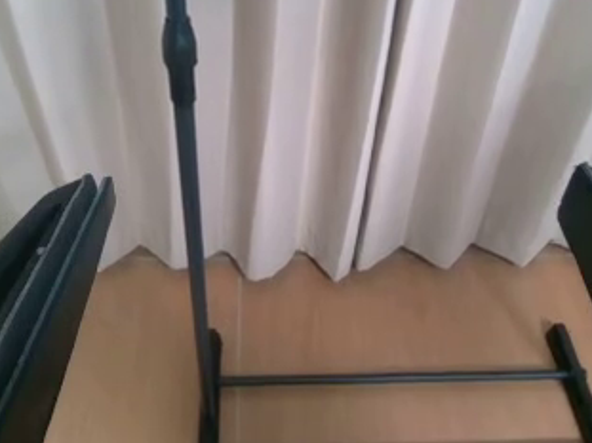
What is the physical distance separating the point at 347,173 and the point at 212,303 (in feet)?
1.483

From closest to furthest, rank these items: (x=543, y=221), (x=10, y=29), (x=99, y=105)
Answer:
(x=10, y=29), (x=99, y=105), (x=543, y=221)

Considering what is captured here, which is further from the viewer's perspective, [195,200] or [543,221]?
[543,221]

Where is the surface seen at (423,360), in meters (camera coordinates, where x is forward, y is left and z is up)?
(1.347, -0.275, -0.299)

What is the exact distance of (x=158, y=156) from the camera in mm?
1249

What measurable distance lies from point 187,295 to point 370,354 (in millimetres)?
437

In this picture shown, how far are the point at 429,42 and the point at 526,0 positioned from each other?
16.6 cm

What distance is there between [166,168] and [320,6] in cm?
45.2

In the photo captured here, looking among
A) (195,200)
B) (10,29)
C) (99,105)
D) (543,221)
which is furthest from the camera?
(543,221)

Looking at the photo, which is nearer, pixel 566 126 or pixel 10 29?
pixel 10 29

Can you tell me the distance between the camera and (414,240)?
58.39 inches

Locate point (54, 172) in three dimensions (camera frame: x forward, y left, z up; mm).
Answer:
(1253, 488, 100)

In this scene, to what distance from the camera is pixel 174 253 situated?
144.1cm

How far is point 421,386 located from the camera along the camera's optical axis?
1303 millimetres

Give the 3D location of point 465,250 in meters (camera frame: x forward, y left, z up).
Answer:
(1.568, -0.425, -0.071)

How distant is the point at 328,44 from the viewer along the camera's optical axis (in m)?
1.089

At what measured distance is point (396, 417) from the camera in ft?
4.110

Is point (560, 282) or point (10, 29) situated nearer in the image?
point (10, 29)

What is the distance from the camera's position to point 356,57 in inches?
41.96

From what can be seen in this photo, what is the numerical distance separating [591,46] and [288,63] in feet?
1.774

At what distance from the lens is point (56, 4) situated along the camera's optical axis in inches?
40.07

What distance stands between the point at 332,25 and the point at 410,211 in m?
0.523

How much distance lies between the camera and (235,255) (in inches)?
57.36
